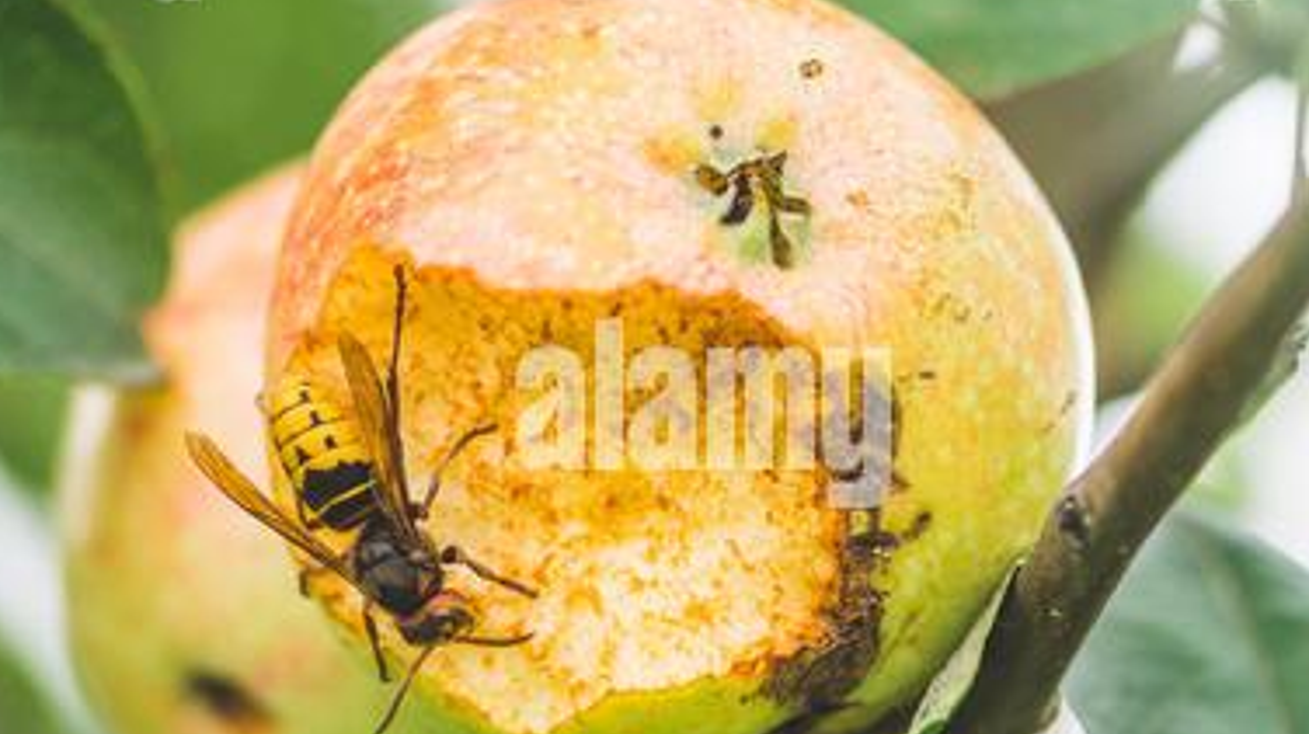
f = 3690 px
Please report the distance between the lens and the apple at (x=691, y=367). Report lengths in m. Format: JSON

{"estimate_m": 0.292}

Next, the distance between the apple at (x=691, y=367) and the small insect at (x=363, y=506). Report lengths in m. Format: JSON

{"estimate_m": 0.029}

